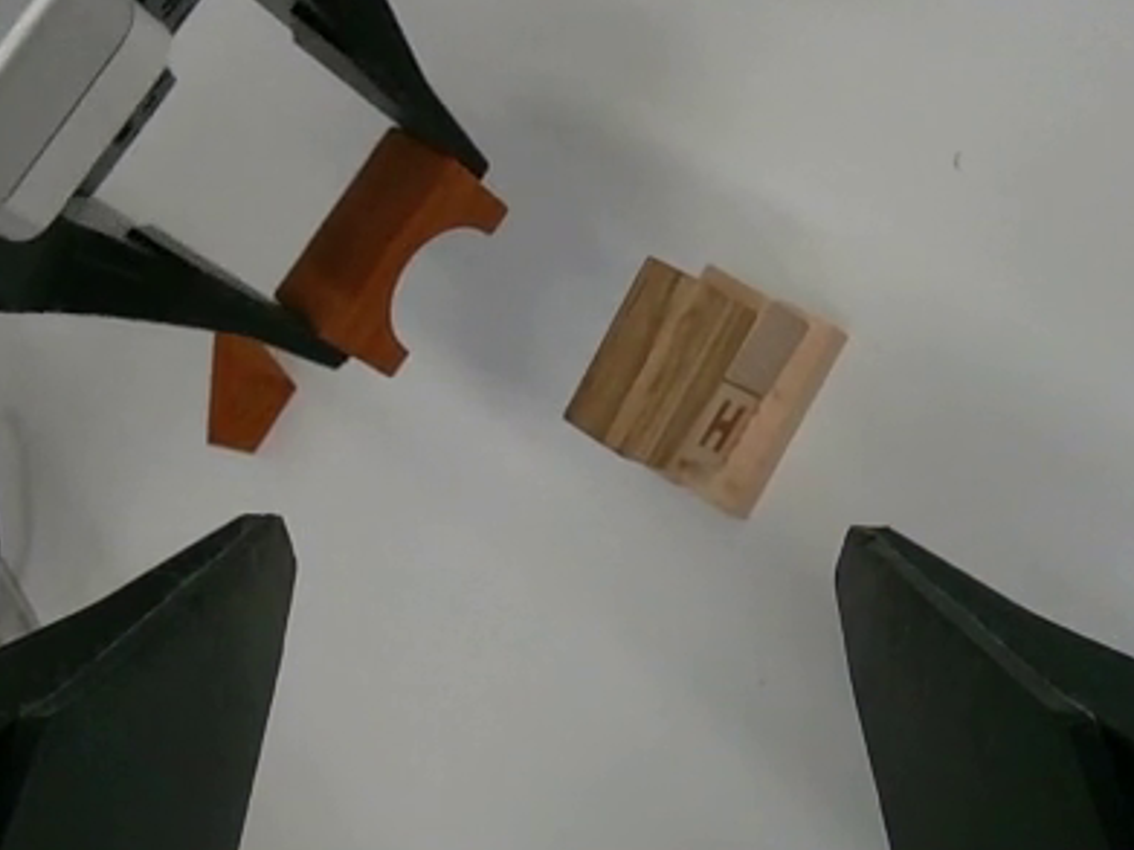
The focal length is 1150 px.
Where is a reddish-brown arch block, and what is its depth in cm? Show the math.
Location: (410, 195)
Opposite edges: (329, 341), (454, 162)
Size in pixels = sqrt((454 - 329)^2 + (341 - 162)^2) = 218 px
Physical size ≈ 5.8 cm
Distance from the camera = focal length * physical size / size in pixels = 1150 * 5.8 / 218 = 30.6 cm
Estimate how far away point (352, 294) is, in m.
0.304
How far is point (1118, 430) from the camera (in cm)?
34.1
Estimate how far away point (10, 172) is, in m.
0.165
